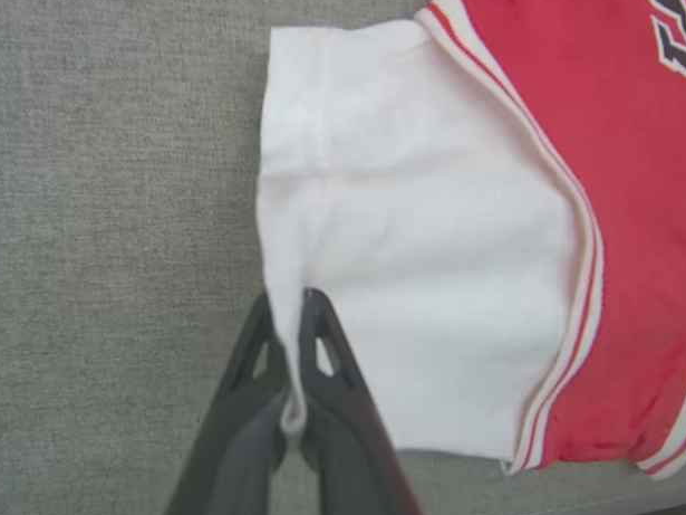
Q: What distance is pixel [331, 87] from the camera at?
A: 16.5 cm.
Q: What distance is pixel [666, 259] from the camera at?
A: 21.2 cm.
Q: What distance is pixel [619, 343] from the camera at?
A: 20.4 cm.
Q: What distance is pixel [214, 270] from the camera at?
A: 15.9 cm.
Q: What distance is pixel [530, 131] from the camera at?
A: 18.7 cm.
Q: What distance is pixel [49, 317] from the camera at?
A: 14.2 cm.
